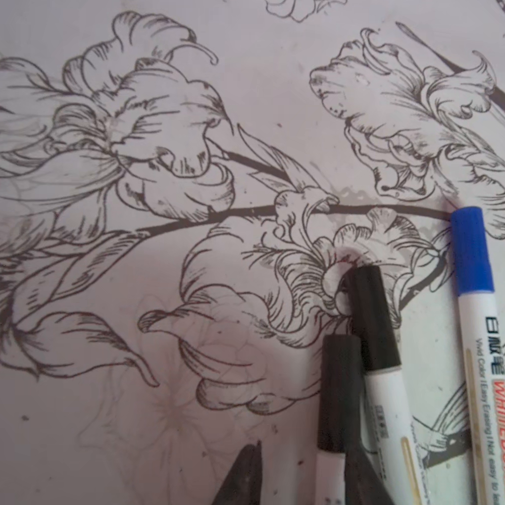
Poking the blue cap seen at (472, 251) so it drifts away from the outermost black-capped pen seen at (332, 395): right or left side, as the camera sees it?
Left.
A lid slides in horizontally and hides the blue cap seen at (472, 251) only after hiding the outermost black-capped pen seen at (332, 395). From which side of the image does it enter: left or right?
Left.
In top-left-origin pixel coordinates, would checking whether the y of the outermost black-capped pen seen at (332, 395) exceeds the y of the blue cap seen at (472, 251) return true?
Yes.
